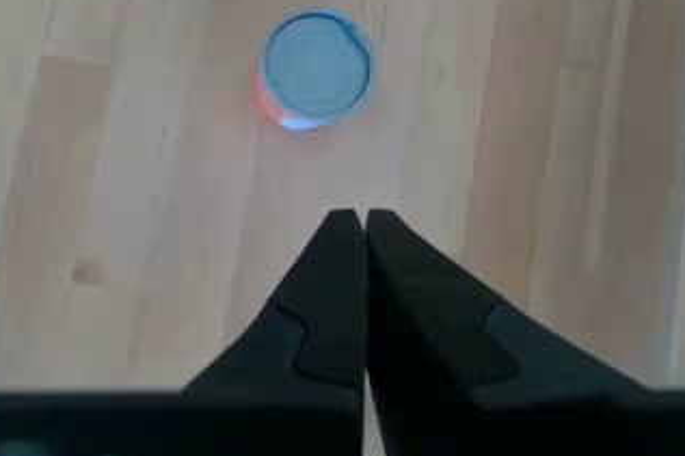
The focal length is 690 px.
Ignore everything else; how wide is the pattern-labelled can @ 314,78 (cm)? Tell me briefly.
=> The pattern-labelled can @ 314,78 has a width of 6.6 centimetres.
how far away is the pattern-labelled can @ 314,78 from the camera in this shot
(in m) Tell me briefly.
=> From where the picture was taken, the pattern-labelled can @ 314,78 is about 0.394 metres away.
